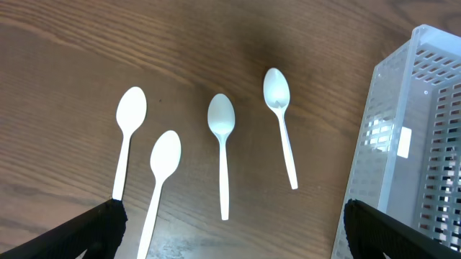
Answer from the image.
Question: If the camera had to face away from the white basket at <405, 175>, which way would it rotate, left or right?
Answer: left

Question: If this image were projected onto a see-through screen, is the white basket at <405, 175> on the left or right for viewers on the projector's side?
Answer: right

